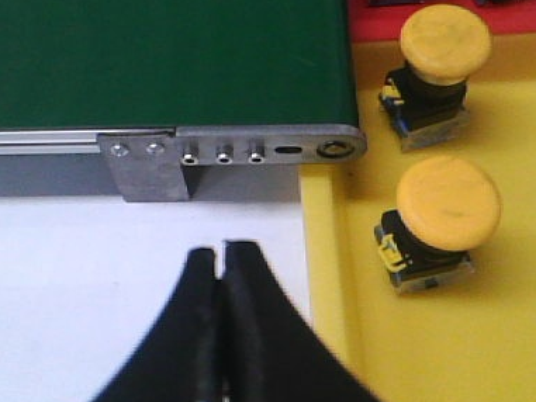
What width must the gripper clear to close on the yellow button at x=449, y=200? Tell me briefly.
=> My estimate is 0.037 metres.
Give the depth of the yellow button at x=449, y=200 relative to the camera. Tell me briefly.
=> Looks like 0.262 metres.
